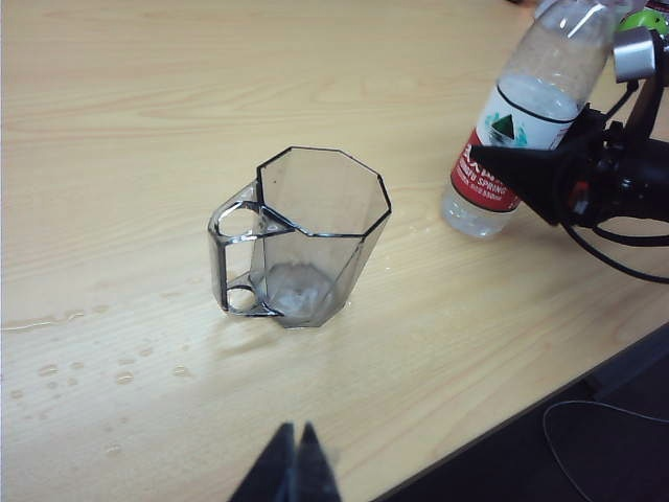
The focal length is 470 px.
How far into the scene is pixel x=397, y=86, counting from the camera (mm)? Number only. 611
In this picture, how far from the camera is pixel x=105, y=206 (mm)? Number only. 362
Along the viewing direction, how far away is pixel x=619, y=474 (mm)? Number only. 1222
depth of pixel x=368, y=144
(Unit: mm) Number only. 506
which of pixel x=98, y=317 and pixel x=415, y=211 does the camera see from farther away pixel x=415, y=211
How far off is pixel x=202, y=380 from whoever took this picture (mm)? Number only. 289
